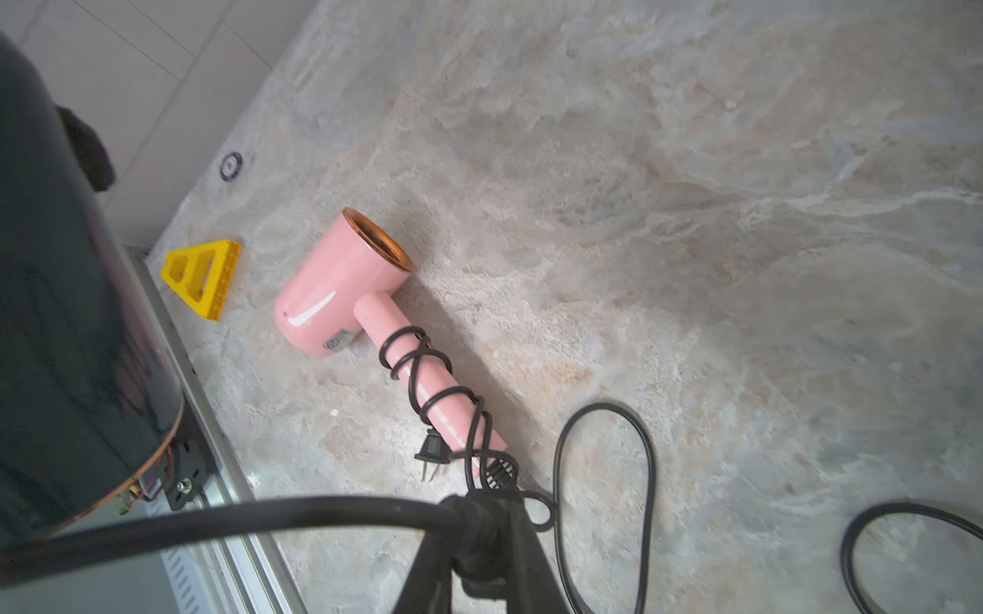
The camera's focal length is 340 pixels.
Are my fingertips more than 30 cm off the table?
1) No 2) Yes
1) No

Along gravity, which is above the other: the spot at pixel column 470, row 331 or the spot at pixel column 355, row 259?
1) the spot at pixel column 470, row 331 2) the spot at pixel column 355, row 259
2) the spot at pixel column 355, row 259

